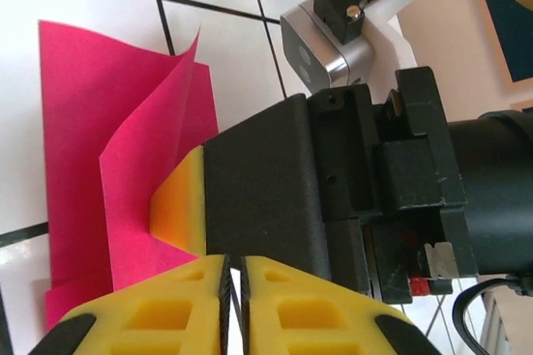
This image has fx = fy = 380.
the pink paper sheet at column 128, row 109 left or right of hand:
left
fingertip plane to the pink paper sheet at column 128, row 109 (cm):
8.7
gripper line to the pink paper sheet at column 128, row 109, vertical (wrist cam) (cm; use signs: + is up):
+0.7
